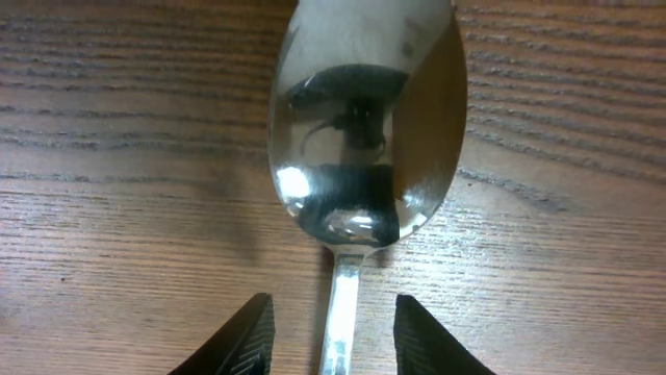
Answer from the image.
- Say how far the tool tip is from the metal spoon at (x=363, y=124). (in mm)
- around 53 millimeters
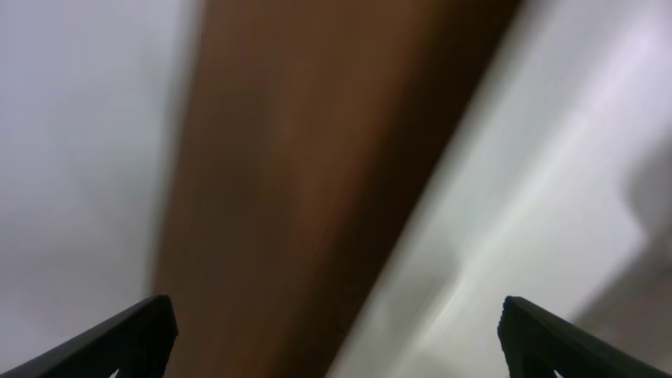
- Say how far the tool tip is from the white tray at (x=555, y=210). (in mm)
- around 107 millimeters
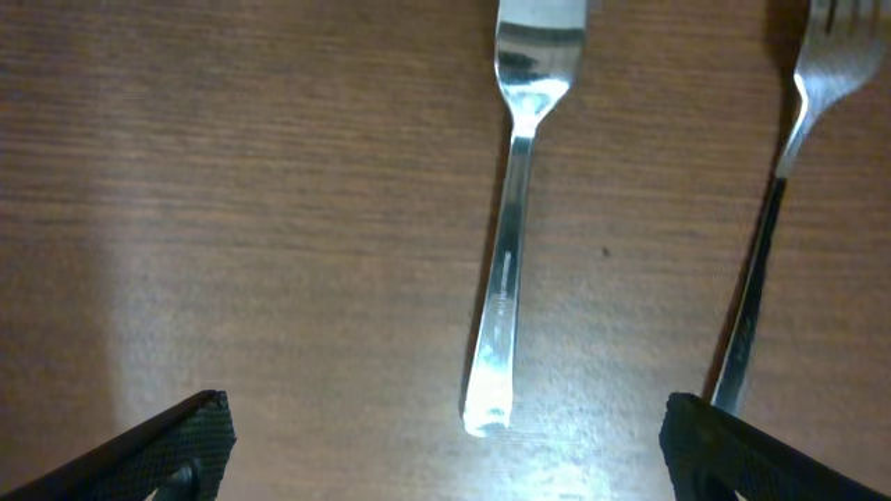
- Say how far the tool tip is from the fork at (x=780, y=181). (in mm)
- around 149 millimeters
